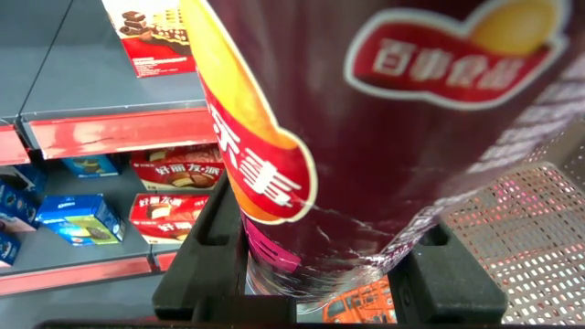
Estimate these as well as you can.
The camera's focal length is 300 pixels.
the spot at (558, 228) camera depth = 0.421 metres
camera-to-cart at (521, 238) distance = 0.413 metres
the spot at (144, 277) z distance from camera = 0.641 metres
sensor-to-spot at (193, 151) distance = 0.643 metres
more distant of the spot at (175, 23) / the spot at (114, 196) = the spot at (114, 196)
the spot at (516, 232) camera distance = 0.416 metres
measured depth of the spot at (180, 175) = 0.668 metres
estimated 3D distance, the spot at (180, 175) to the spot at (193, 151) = 0.068 metres
